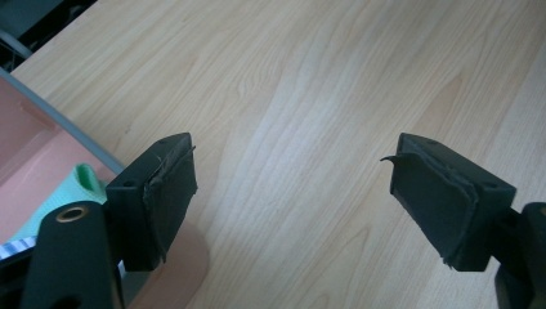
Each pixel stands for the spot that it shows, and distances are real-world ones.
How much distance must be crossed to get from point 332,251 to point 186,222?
4.30 inches

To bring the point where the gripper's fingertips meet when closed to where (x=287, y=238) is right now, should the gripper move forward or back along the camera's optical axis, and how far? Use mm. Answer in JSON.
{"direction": "forward", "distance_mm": 79}

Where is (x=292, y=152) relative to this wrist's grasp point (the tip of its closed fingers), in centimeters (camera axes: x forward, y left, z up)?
(10.8, -0.6, 0.4)

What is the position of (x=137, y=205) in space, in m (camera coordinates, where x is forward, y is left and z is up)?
(0.069, 0.034, -0.013)

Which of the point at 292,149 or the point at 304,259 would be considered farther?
the point at 292,149

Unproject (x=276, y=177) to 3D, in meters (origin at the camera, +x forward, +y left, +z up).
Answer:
(0.213, -0.002, -0.017)

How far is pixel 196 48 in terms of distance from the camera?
309 mm

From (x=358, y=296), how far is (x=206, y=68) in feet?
0.801

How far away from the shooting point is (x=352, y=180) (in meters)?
0.199

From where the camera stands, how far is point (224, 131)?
24.5 cm

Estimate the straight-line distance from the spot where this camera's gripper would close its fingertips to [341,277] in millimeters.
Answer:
101

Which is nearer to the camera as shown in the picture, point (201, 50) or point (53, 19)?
point (201, 50)

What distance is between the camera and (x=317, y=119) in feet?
0.751

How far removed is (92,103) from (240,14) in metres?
0.192

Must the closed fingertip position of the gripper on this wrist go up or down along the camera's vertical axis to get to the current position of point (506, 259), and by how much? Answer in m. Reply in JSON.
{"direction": "down", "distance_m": 0.023}

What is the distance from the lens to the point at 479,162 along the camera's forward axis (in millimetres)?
185

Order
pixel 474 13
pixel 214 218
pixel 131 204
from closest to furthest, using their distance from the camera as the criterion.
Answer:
pixel 131 204 → pixel 214 218 → pixel 474 13

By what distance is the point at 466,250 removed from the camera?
71 millimetres

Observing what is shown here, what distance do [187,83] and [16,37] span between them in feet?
5.065

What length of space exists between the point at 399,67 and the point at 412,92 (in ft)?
0.091

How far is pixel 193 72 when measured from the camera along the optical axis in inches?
11.43

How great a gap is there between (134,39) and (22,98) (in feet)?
0.461

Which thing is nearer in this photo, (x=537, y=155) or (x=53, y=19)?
(x=537, y=155)

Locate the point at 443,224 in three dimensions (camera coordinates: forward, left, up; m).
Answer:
(0.078, -0.048, -0.020)

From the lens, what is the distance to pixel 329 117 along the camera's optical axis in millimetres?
227

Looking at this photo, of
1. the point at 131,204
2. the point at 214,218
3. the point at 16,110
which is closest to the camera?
the point at 131,204

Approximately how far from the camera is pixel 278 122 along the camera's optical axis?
0.774 feet
